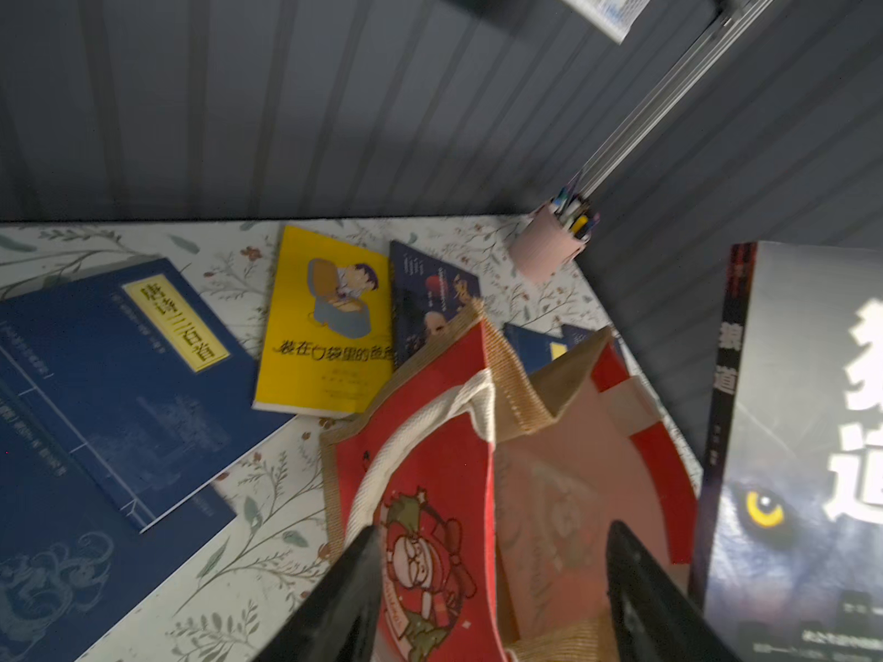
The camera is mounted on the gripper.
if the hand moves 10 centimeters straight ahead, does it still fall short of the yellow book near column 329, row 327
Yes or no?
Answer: yes
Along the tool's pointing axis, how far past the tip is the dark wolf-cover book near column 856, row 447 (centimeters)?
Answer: 4.6 centimeters along the approach axis.
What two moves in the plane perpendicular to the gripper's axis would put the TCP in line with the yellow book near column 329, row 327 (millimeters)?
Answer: It's 176 millimeters to the left and 91 millimeters down in the gripper's frame.
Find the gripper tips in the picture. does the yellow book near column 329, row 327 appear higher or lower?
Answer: In the picture, the yellow book near column 329, row 327 appears higher than the gripper tips.
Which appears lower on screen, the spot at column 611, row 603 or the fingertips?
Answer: The spot at column 611, row 603 is lower in the shot.
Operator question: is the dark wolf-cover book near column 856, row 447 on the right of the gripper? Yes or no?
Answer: yes
